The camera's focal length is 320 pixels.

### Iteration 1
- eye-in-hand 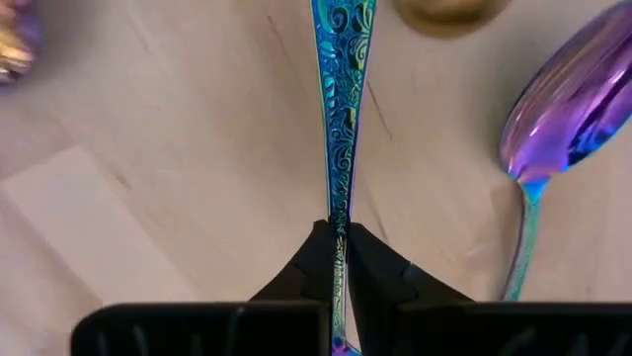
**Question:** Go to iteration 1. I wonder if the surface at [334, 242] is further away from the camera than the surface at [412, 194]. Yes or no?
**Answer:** no

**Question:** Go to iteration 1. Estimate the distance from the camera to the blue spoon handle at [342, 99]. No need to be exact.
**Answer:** I'd estimate 82 millimetres.


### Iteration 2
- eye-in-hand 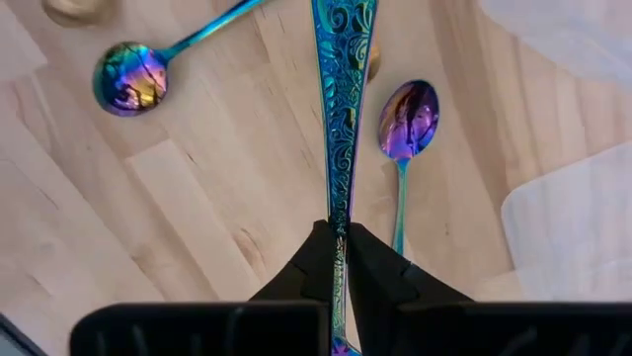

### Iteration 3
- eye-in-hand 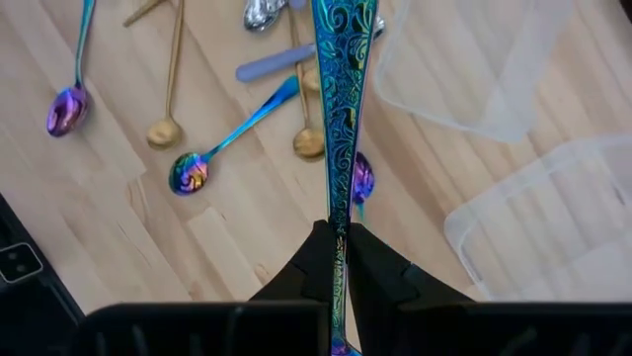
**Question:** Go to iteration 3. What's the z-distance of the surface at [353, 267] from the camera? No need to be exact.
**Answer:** Maybe 95 millimetres.


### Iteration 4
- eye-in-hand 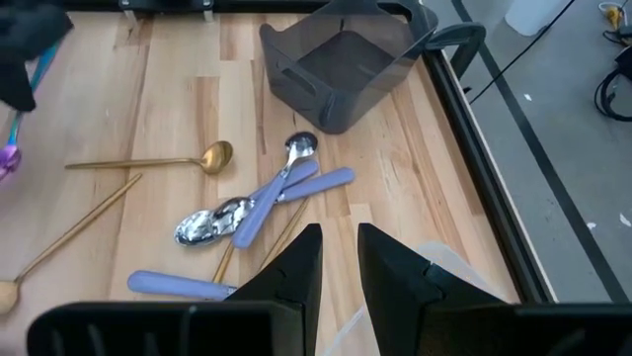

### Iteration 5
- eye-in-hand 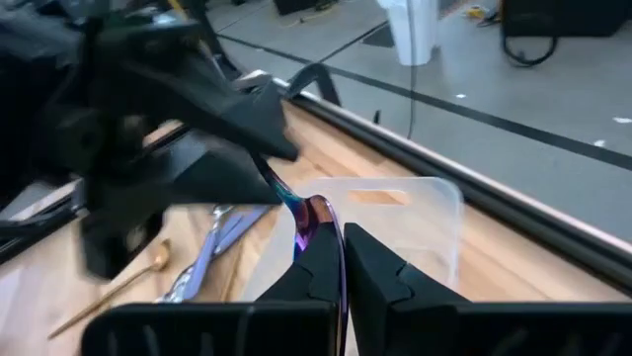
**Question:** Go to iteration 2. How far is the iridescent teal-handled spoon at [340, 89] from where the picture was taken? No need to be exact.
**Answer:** Approximately 83 millimetres.

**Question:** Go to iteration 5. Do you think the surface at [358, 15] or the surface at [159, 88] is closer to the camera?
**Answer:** The surface at [159, 88] is the nearer one.

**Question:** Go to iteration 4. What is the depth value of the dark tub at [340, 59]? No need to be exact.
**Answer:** Close to 454 millimetres.

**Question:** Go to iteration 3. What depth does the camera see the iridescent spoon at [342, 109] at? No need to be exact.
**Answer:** It's about 86 millimetres away.

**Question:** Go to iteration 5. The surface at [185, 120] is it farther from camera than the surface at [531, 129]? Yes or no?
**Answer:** no

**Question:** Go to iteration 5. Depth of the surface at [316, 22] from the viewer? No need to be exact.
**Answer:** I'd estimate 3711 millimetres.

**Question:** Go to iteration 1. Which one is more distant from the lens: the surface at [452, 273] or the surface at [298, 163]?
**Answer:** The farther one is the surface at [452, 273].

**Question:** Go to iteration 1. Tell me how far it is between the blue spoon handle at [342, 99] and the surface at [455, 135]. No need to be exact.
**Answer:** I get 59 millimetres.

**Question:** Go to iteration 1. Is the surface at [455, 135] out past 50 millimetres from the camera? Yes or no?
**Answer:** yes

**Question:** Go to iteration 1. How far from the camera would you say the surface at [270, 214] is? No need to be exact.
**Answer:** The depth is 131 millimetres.

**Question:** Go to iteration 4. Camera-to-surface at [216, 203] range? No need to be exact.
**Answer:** I'd say 334 millimetres.

